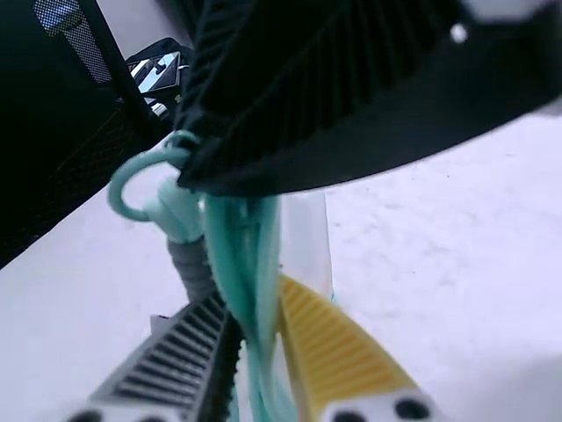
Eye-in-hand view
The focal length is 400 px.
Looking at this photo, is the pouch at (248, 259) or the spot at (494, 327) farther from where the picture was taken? The spot at (494, 327) sits farther back.
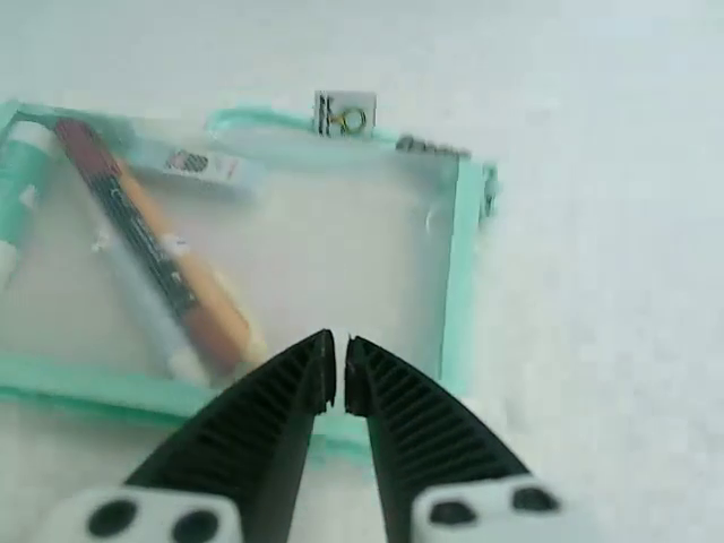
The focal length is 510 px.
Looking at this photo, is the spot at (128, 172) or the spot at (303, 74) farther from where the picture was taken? The spot at (303, 74) sits farther back.
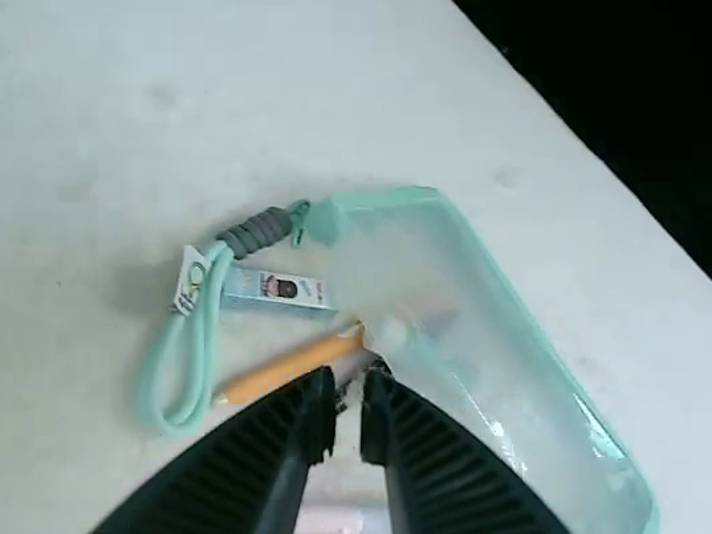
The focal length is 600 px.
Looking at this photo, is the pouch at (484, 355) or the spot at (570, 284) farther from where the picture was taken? The spot at (570, 284) sits farther back.
